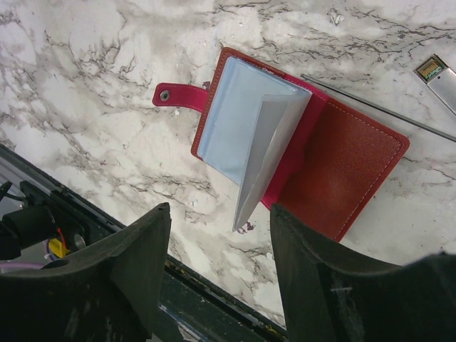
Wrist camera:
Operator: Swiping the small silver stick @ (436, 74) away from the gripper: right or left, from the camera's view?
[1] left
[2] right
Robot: 2
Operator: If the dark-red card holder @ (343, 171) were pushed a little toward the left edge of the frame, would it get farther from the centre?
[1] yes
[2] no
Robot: 2
